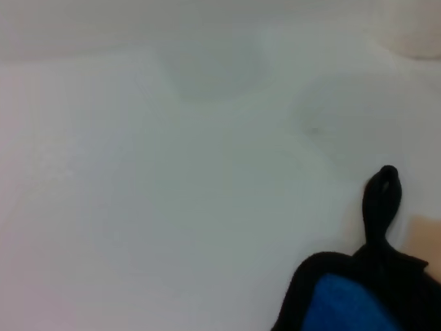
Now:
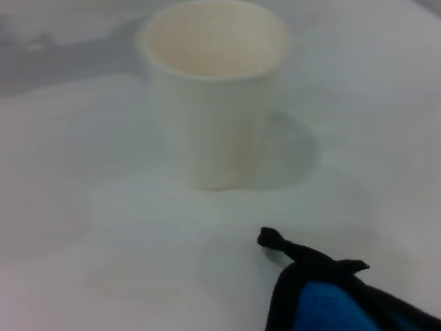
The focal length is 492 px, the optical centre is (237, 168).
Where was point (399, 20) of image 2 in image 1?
out of view
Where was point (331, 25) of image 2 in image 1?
out of view
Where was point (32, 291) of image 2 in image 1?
[220, 118]
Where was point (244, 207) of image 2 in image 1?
[433, 70]
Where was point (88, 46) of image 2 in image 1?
out of view
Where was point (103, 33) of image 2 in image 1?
out of view
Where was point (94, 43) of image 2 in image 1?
out of view
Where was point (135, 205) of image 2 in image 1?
[318, 49]
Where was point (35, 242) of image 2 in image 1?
[221, 72]
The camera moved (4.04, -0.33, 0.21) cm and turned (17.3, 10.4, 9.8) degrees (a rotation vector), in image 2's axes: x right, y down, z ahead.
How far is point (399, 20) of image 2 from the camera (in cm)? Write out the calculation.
Match in image 1: out of view, so can't triangulate
Depth ≈ 37.9 cm
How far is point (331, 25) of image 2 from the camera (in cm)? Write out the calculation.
Match in image 1: out of view, so can't triangulate
Depth ≈ 36.8 cm
